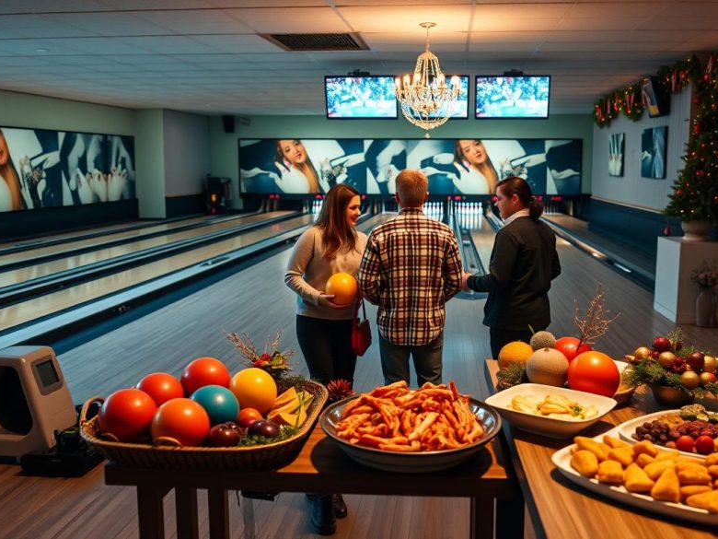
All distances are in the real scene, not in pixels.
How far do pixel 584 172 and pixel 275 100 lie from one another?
7716 millimetres

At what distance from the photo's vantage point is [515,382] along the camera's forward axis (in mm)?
2056

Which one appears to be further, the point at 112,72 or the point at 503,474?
the point at 112,72

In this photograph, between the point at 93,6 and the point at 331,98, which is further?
the point at 331,98

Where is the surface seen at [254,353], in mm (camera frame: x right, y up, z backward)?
(-272, -219, -2042)

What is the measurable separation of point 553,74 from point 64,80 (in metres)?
6.30

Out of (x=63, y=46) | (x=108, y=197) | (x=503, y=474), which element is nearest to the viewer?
(x=503, y=474)

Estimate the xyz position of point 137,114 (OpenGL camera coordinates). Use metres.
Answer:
(-4.52, 3.16, -16.12)

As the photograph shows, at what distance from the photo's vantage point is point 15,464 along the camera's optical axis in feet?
11.6

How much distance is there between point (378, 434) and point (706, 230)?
19.6ft

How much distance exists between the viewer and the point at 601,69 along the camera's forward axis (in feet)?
28.9

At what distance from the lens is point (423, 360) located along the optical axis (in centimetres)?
302

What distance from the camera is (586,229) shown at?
1458 cm

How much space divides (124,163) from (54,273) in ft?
23.7

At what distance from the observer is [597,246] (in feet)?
38.7

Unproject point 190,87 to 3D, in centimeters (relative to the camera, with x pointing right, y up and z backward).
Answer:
(-240, 260, -1120)

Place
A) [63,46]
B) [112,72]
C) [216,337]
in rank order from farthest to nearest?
[112,72], [63,46], [216,337]

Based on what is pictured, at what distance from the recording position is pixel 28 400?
3.48 metres

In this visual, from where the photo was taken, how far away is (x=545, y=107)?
7.98m

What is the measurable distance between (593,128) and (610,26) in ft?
38.5

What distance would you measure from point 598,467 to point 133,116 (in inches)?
624

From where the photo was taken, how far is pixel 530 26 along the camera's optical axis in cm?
606
